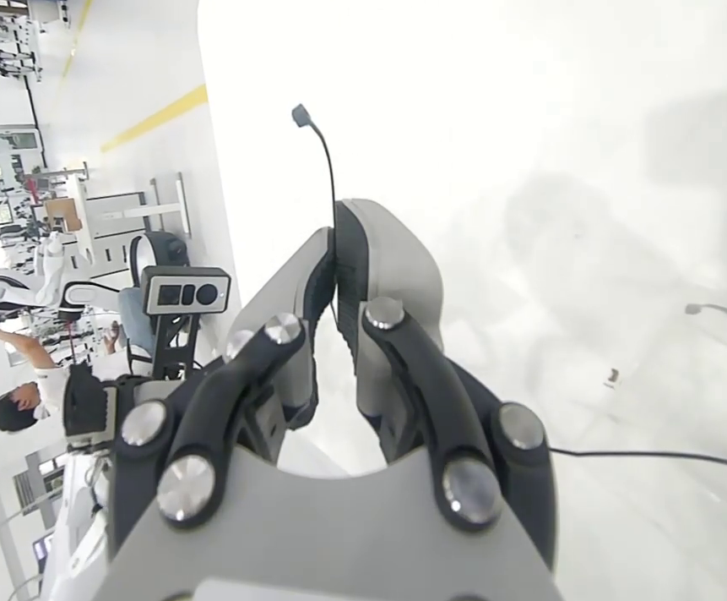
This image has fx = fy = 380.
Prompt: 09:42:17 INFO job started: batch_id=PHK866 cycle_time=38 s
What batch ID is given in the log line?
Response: PHK866

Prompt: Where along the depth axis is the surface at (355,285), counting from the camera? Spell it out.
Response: eleven centimetres

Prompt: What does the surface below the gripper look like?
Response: It is a smooth, plain white surface.

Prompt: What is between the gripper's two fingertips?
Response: A thin black cable

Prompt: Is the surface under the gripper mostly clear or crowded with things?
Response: Mostly clear

